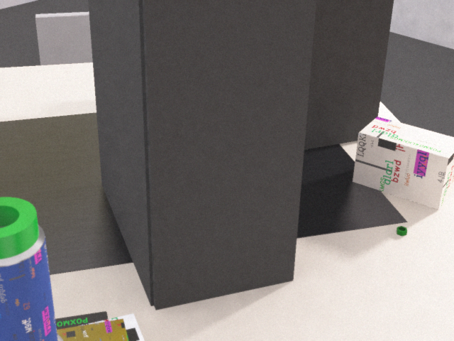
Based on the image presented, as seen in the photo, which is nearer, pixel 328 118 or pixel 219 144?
pixel 219 144

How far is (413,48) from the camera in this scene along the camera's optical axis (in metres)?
4.20

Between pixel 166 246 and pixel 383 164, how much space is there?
38.9cm

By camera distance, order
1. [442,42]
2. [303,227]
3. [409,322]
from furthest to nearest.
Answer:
[442,42] > [303,227] > [409,322]

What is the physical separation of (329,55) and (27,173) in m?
0.48

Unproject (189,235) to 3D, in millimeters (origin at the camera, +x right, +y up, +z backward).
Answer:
(-40, -69, -781)

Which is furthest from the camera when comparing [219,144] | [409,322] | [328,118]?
[328,118]

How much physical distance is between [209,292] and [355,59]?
0.46 metres

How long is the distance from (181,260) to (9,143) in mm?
483

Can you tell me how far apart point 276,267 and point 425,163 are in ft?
0.93

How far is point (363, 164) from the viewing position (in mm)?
1045

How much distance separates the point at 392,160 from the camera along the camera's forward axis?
3.332 ft

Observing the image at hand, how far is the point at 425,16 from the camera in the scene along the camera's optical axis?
4255mm

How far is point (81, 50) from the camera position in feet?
12.54

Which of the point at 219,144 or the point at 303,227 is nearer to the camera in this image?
the point at 219,144

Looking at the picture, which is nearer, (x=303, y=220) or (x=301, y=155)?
(x=301, y=155)

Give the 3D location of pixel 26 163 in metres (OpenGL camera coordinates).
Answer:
(-0.302, 0.011, -1.098)

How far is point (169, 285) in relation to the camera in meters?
0.80

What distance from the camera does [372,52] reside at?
3.631 ft

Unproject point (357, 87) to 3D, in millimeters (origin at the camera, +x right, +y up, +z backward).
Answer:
(202, 129, -1127)

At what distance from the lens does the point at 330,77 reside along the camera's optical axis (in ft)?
3.61

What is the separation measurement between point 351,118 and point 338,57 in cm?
11.1

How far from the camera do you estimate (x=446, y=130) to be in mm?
3285
